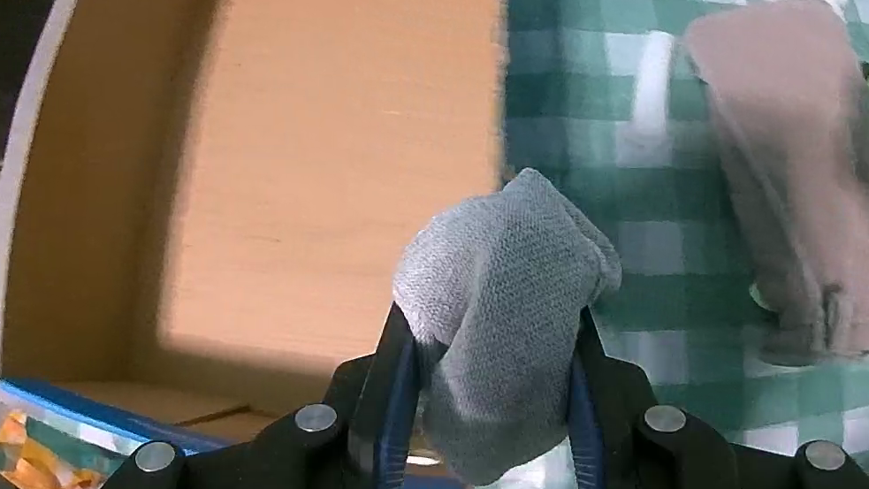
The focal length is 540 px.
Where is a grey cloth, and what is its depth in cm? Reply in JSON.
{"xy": [491, 287], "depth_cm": 9.4}
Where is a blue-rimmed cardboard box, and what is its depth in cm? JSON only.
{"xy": [265, 80], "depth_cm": 32.0}
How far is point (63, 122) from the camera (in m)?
0.218
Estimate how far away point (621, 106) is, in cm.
30.9
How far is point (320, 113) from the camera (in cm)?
31.2
